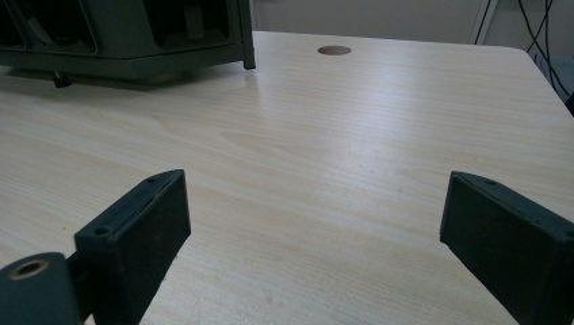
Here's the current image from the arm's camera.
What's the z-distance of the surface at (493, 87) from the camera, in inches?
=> 13.3 inches
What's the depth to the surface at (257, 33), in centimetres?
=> 61.3 centimetres
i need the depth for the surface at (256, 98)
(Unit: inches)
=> 13.5 inches
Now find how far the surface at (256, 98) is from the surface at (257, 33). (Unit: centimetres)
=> 33.4 centimetres
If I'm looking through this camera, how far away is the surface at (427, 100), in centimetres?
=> 31.3 centimetres
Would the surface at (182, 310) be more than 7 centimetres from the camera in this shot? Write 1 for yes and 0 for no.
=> 1
